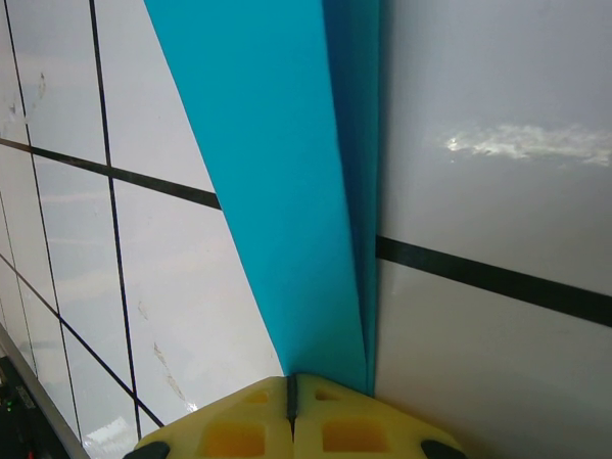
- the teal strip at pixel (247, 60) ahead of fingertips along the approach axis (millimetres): 6
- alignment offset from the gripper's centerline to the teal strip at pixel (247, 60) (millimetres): 8 left, then 71 up
